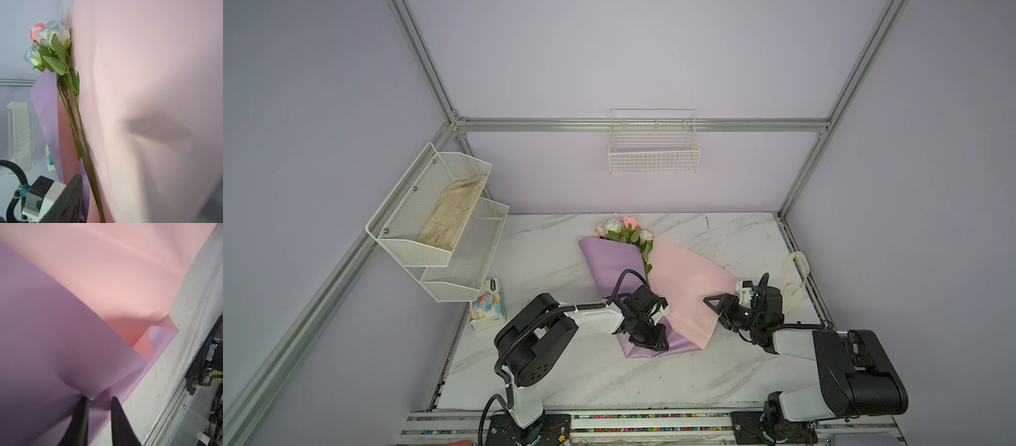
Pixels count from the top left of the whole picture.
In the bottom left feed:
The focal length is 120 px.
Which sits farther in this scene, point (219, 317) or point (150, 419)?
point (219, 317)

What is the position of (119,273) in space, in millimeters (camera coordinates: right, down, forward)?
(4, -35, 77)

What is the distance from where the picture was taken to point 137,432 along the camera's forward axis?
169mm

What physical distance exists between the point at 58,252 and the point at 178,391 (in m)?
0.27

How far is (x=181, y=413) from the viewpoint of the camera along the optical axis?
0.956 ft

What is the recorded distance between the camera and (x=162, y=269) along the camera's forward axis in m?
0.10

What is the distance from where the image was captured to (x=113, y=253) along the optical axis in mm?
71

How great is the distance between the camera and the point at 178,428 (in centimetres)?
29.9

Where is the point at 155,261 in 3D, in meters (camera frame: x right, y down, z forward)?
(0.032, -0.051, 0.096)

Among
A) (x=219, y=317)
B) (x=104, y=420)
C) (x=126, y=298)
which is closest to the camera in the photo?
(x=126, y=298)

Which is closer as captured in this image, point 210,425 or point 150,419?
point 150,419

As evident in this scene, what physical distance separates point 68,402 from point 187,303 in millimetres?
183

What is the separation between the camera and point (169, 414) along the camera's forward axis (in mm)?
239

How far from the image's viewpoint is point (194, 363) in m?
0.27

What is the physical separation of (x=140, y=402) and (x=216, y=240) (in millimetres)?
244

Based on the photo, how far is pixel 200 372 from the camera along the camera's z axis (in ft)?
0.91

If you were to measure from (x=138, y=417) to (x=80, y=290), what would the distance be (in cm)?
16.1

